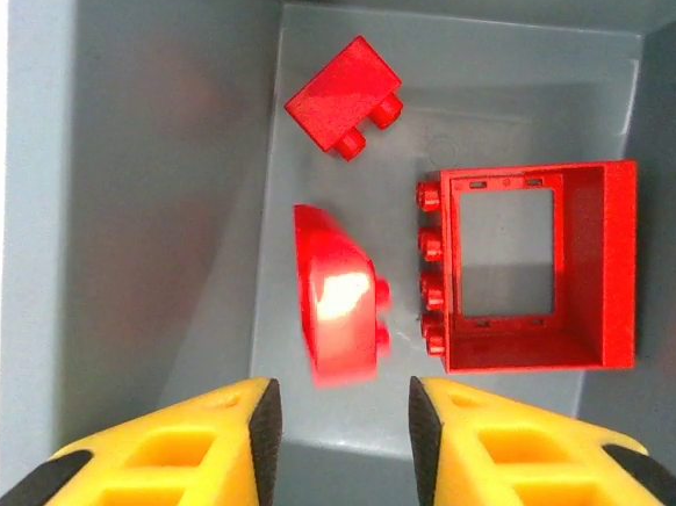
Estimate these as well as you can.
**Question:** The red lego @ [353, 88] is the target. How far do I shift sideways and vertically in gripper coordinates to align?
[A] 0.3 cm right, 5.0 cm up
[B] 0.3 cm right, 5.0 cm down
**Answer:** [A]

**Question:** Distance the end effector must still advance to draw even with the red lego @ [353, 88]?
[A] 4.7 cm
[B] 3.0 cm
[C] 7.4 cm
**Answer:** [C]

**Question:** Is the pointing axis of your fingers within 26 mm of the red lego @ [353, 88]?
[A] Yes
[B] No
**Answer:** [B]

